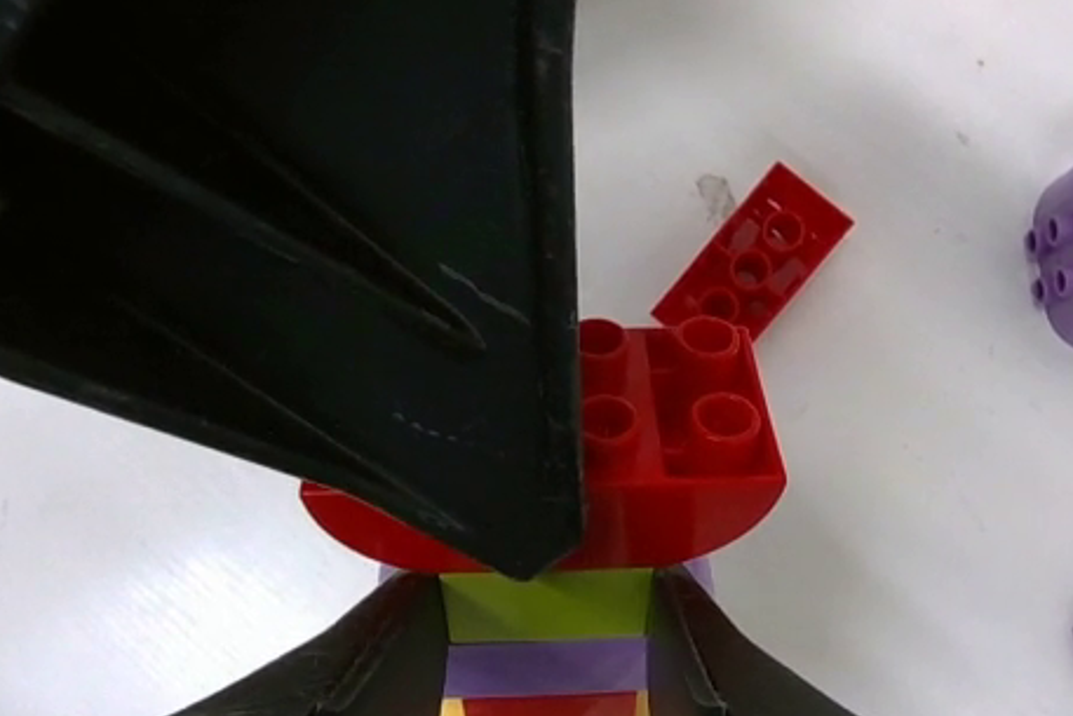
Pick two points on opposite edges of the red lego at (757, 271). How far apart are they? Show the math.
Actual size ~ 3.2 cm
Opposite edges: (714, 235), (789, 299)
Size in the image = sqrt((789 - 714)**2 + (299 - 235)**2) = 99 px
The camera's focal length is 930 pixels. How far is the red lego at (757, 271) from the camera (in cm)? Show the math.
Distance from the camera = focal length * actual size / size in the image = 930 * 3.2 / 99 = 30.1 cm
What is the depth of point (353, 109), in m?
0.077
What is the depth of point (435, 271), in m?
0.087
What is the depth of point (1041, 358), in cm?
30.5
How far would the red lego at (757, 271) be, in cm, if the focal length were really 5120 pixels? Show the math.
Distance from the camera = focal length * actual size / size in the image = 5120 * 3.2 / 99 = 165.5 cm
